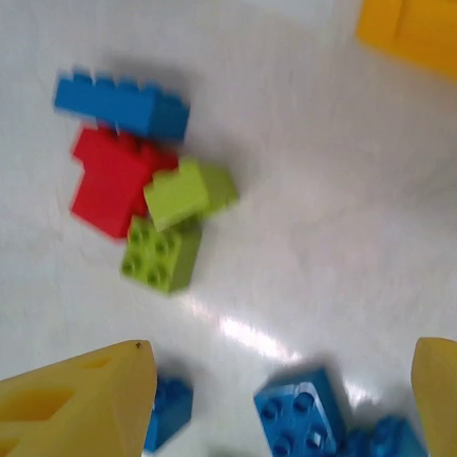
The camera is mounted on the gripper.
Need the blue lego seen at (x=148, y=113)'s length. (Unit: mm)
70mm.

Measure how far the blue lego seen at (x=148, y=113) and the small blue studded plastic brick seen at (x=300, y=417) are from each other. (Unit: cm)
15.5cm.

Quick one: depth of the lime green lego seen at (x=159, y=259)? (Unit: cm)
20.7cm.

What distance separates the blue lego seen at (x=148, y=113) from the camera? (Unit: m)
0.196m.

